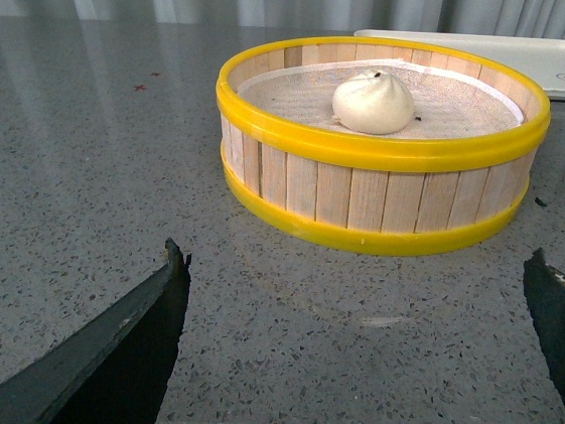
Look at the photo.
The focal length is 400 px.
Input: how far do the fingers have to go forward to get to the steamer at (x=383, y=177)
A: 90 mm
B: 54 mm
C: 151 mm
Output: A
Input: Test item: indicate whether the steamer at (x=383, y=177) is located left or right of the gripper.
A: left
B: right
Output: B
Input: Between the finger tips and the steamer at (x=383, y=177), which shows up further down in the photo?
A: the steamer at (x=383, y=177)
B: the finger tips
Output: B
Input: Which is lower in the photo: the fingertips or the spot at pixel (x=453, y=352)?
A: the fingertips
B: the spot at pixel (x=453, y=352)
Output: B
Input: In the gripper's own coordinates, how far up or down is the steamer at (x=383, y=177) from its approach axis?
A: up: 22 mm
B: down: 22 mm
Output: B
